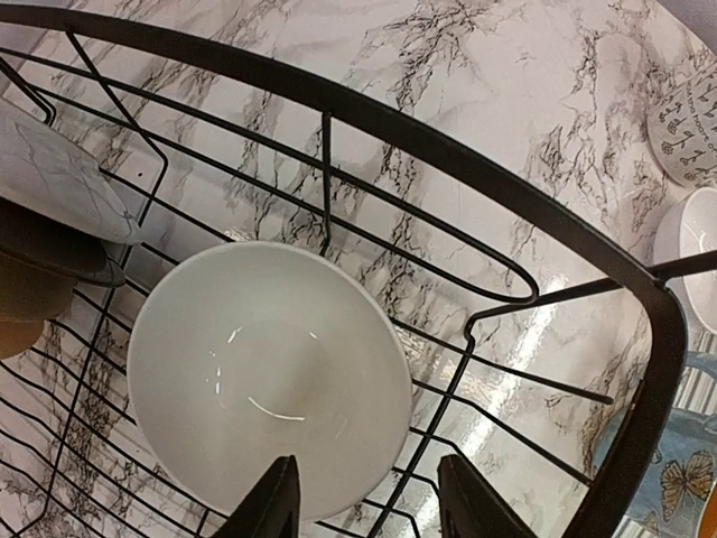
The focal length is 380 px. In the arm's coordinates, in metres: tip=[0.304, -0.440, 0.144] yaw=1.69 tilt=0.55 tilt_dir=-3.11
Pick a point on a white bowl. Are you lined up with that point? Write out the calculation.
White bowl: at (264, 358)
Where the gripper would land: (362, 416)
Error right in the image: about -0.048 m
Error up in the image: about 0.025 m
Image right, in the arm's axes = (cos(yaw), sin(yaw)) = (cos(1.69), sin(1.69)) = (-0.119, 0.993)
Image up, in the arm's axes = (-sin(yaw), cos(yaw)) = (-0.993, -0.119)
Move = error right * image right + error up * image up = -0.048 * (-0.119, 0.993) + 0.025 * (-0.993, -0.119) = (-0.019, -0.051) m
Target = tip + move = (0.304, -0.440) + (-0.019, -0.051) = (0.285, -0.491) m
Length of the move = sqrt((-0.019)^2 + (-0.051)^2) = 0.054 m
Lined up (within 0.02 m)? 0.054 >= 0.02, so no
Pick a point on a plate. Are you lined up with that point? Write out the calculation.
Plate: at (53, 178)
Where the gripper would land: (362, 416)
Error right in the image: about -0.111 m
Error up in the image: about 0.091 m
Image right, in the arm's axes = (cos(yaw), sin(yaw)) = (cos(1.69), sin(1.69)) = (-0.119, 0.993)
Image up, in the arm's axes = (-sin(yaw), cos(yaw)) = (-0.993, -0.119)
Move = error right * image right + error up * image up = -0.111 * (-0.119, 0.993) + 0.091 * (-0.993, -0.119) = (-0.077, -0.121) m
Target = tip + move = (0.304, -0.440) + (-0.077, -0.121) = (0.227, -0.561) m
Length of the move = sqrt((-0.077)^2 + (-0.121)^2) = 0.143 m
Lined up (within 0.02 m)? 0.143 >= 0.02, so no
